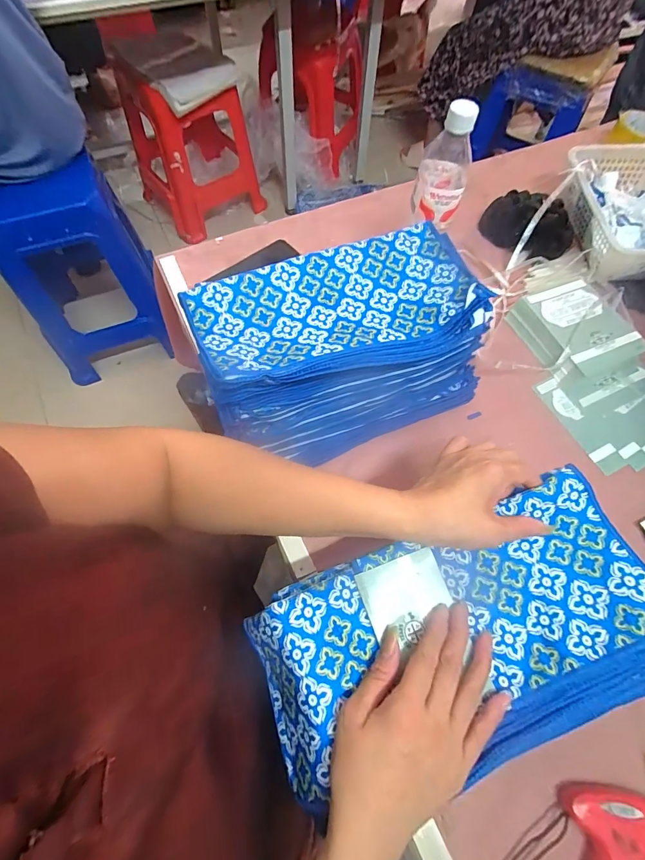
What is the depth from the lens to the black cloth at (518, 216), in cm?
64.5
